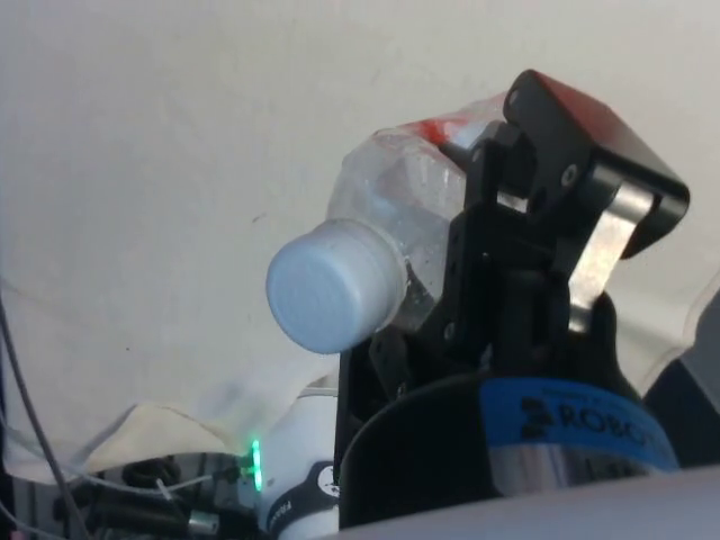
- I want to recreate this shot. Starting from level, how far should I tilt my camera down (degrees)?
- about 51 deg
